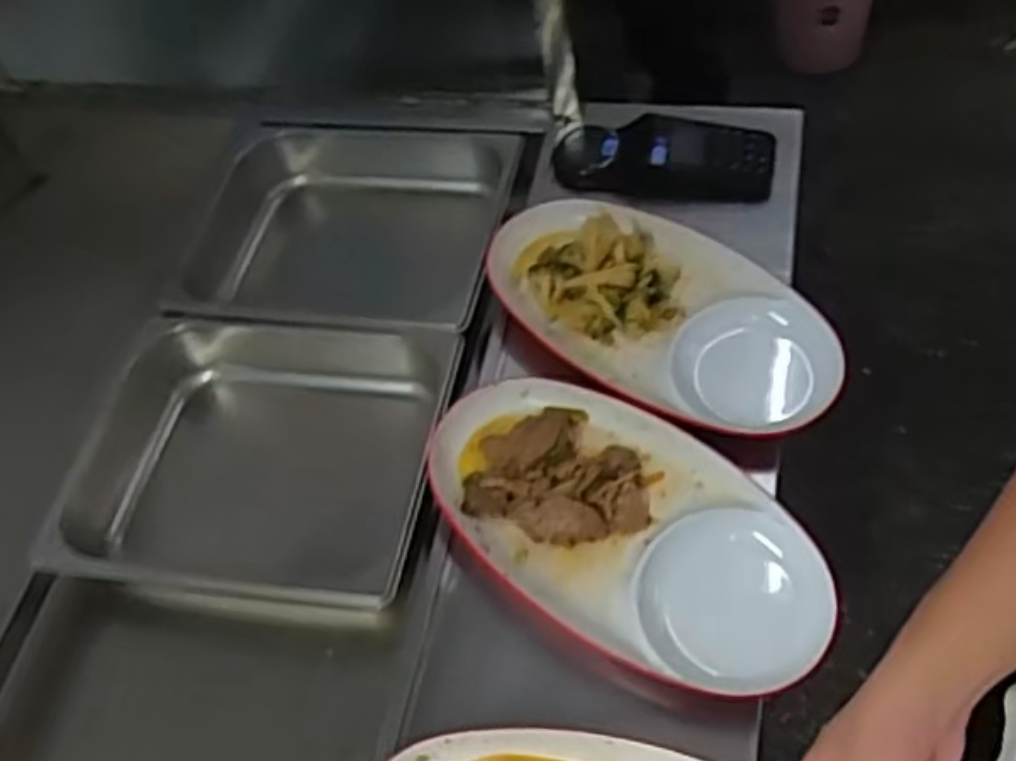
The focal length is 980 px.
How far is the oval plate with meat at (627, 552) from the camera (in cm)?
75.2
